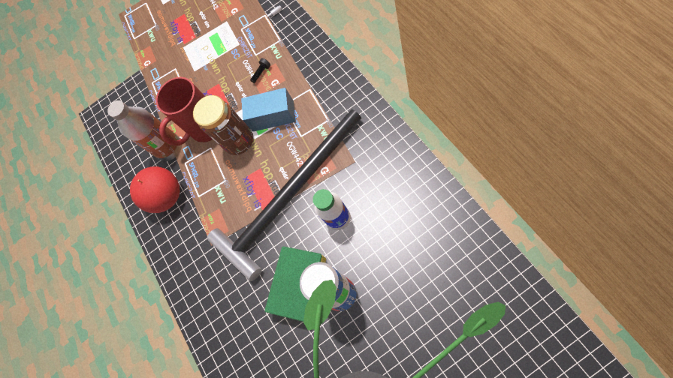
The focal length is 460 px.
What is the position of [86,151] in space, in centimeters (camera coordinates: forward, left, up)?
(206.0, 112.9, 17.1)

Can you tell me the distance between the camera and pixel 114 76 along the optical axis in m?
2.178

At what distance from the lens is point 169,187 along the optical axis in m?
0.795

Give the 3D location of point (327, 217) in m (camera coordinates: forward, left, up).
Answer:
(0.688, 0.014, -0.042)

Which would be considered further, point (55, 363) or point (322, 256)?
point (55, 363)

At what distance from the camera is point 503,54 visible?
3.157 feet

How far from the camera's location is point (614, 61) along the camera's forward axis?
2.277ft

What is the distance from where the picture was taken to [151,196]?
780 mm

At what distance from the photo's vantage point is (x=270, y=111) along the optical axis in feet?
2.650

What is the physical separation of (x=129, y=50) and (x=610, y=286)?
2.211 metres

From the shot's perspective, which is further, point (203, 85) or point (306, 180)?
point (203, 85)

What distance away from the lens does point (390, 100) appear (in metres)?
1.792

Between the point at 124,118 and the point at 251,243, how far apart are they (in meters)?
0.296

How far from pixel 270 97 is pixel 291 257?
0.293m

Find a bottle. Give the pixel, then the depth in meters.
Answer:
[331,209], 0.679 meters

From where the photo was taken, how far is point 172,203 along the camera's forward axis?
812mm

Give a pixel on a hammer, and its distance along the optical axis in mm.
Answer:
[279,202], 769 mm

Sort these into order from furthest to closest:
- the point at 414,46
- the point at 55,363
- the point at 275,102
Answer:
the point at 55,363 → the point at 414,46 → the point at 275,102

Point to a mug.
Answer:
(176, 101)

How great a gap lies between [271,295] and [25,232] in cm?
178.5

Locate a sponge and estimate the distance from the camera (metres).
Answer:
[288, 283], 0.710 metres
